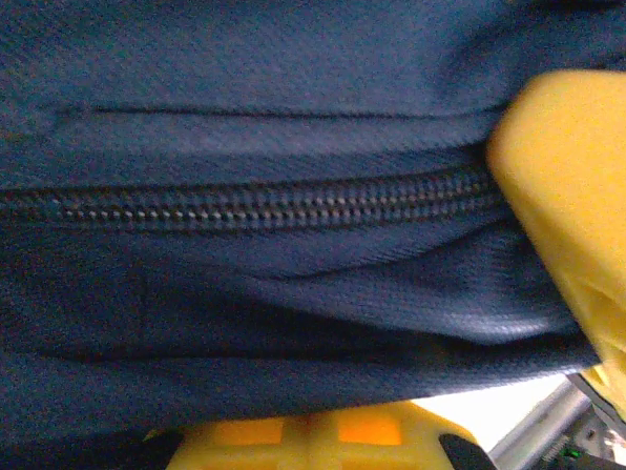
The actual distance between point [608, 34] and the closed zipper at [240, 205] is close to 61 millimetres.
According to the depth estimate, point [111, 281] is 63 millimetres from the camera.
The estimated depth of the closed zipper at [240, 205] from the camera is 59 millimetres.
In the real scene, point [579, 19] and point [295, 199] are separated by 51 millimetres, point to point.
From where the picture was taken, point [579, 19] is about 63 millimetres away.
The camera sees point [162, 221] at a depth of 58 millimetres.
